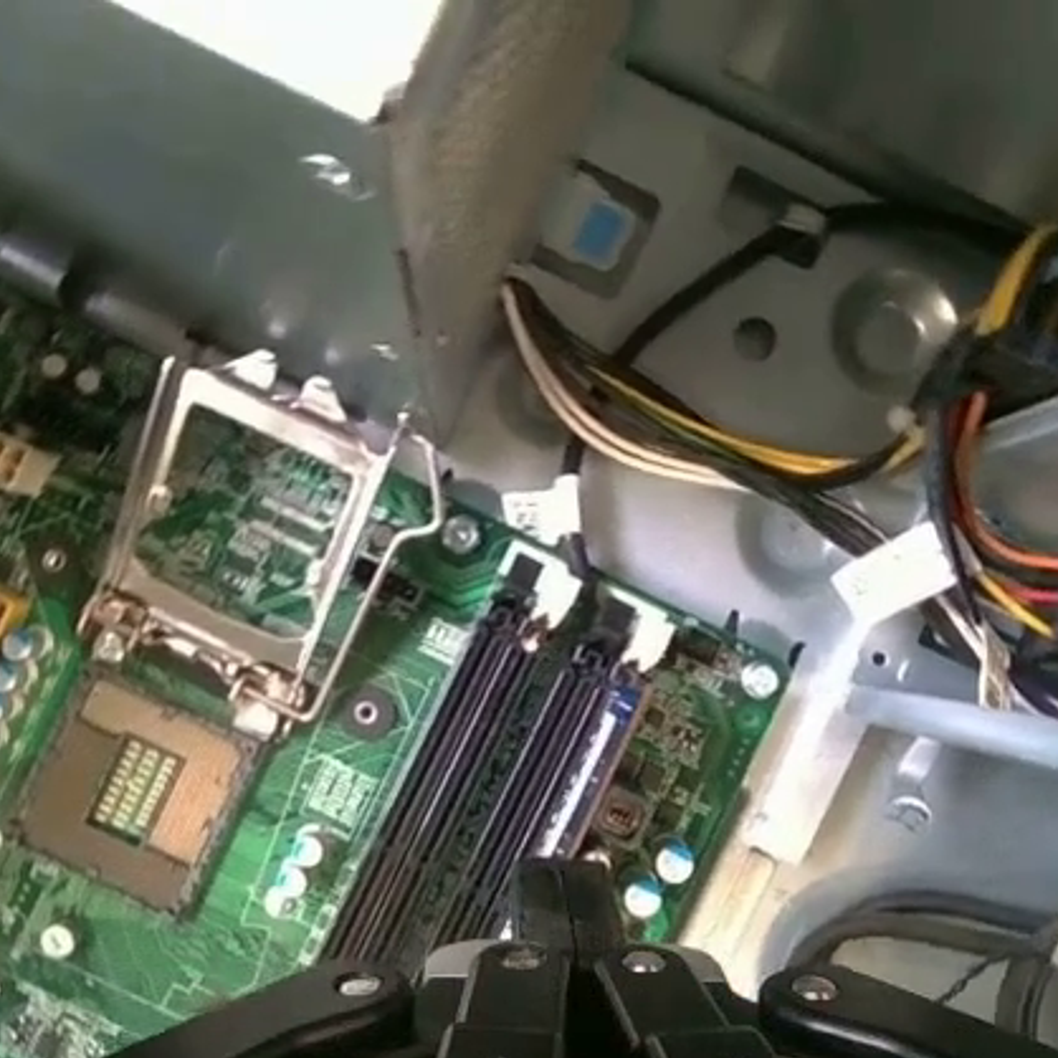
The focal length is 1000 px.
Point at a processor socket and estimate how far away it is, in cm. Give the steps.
Pixel: (148, 788)
Opposite edges: (51, 753), (220, 833)
Size in the image = sqrt((220 - 51)^2 + (833 - 753)^2) = 187 px
Actual size: about 4.0 cm
Depth = focal length * actual size / size in the image = 1000 * 4.0 / 187 = 21.4 cm
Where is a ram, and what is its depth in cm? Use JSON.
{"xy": [591, 735], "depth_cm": 21.0}
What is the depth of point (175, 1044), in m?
0.097
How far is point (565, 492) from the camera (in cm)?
21.7
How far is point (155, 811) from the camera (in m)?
0.216
